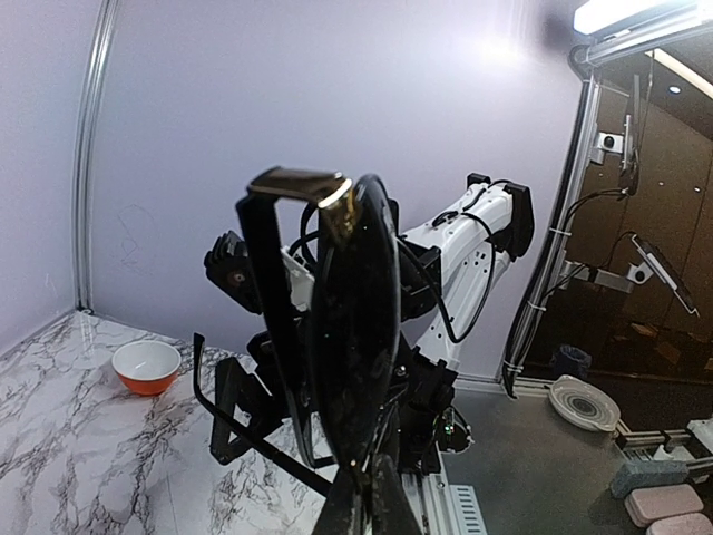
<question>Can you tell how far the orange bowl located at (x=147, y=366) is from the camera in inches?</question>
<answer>22 in.</answer>
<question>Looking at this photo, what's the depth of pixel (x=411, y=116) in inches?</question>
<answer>25 in.</answer>
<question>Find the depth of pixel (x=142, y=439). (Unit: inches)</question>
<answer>17 in.</answer>
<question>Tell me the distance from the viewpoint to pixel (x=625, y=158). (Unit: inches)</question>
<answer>23 in.</answer>
